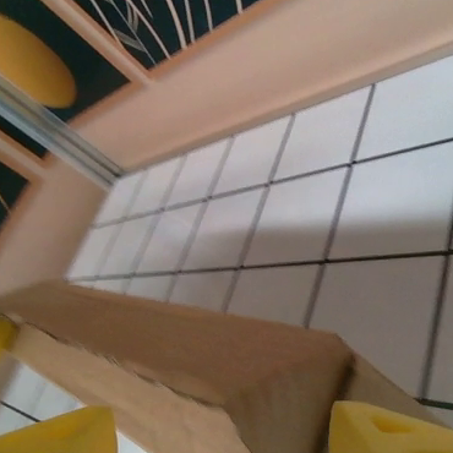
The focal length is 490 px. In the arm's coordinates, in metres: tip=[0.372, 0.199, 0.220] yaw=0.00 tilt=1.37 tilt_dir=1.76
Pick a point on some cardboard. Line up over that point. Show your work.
Cardboard: pixel (224, 396)
Going straight down, the gripper lands: below the image
Offset right in the image: about -0.015 m
Offset up in the image: about 0.021 m
Image right, in the arm's axes = (cos(yaw), sin(yaw)) = (cos(0.00), sin(0.00)) = (1.000, 0.000)
Image up, in the arm's axes = (-sin(yaw), cos(yaw)) = (0.000, 1.000)
Move = offset right * image right + offset up * image up = -0.015 * (1.000, 0.000) + 0.021 * (0.000, 1.000) = (-0.015, 0.021) m
New position = tip + move = (0.372, 0.199) + (-0.015, 0.021) = (0.357, 0.220) m
Length of the move = sqrt((-0.015)^2 + 0.021^2) = 0.026 m
Lined up to begin with (within 0.02 m)? 0.026 >= 0.02, so no
